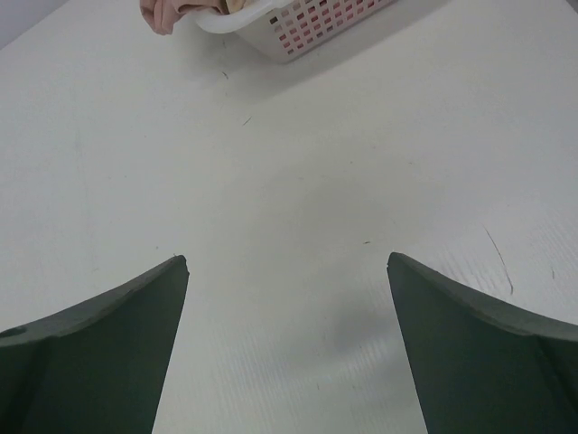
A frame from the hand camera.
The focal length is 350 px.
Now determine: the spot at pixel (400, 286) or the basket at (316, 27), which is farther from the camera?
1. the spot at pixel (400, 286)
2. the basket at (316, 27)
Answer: 2
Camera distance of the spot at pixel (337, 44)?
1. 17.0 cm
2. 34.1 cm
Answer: 2
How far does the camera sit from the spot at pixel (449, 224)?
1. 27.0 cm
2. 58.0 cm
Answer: 1
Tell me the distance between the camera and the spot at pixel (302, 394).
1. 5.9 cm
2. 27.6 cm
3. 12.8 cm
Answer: 2
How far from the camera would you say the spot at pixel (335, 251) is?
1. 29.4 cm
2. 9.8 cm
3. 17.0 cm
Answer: 1
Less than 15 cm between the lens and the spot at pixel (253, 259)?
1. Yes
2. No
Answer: 2
